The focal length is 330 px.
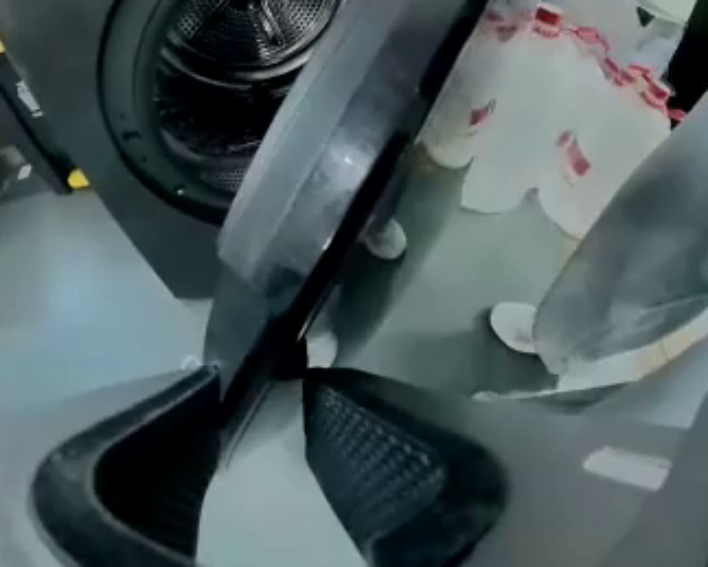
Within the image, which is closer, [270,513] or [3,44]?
[3,44]

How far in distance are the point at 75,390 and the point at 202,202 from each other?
543 millimetres

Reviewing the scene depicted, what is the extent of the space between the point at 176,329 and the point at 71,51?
60.8 cm

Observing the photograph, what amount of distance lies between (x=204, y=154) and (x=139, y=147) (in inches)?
4.80

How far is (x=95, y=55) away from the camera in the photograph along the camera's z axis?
186 millimetres

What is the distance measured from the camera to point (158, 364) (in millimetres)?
631

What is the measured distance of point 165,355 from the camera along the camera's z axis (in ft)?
2.106

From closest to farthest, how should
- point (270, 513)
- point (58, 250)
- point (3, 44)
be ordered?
point (3, 44) → point (270, 513) → point (58, 250)

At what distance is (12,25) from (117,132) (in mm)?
159

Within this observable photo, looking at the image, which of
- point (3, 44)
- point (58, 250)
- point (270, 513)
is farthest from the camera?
point (58, 250)

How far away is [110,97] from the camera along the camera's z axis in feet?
0.768

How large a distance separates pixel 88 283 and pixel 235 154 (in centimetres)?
57.3

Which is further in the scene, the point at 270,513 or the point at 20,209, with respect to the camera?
the point at 20,209

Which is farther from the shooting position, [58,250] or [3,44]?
[58,250]

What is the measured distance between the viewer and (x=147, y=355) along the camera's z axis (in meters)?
0.632

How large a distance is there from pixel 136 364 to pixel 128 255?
0.966 ft

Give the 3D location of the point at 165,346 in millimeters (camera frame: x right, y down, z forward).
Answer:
(-397, 155, 649)

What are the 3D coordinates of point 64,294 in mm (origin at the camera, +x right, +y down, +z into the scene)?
(-707, 64, 632)

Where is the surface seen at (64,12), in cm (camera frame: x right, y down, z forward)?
(-22.6, -21.9, 14.1)

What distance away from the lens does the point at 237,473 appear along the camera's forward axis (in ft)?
1.917

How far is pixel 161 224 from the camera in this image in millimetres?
431

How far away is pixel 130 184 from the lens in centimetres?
34.2

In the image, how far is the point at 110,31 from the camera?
0.585ft
